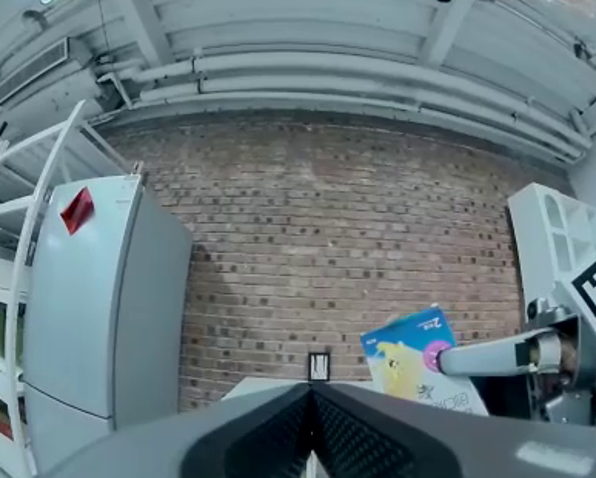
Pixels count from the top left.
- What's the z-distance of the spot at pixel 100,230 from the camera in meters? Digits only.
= 0.679
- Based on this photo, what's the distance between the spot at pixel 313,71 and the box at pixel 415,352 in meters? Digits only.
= 1.679
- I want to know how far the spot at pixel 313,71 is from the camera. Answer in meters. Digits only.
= 1.369
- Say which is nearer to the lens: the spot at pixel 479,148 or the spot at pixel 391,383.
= spot at pixel 391,383
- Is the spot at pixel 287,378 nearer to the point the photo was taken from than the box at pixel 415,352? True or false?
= false
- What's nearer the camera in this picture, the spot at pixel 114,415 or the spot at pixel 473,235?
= spot at pixel 114,415
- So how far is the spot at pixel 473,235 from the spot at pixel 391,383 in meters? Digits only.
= 1.562
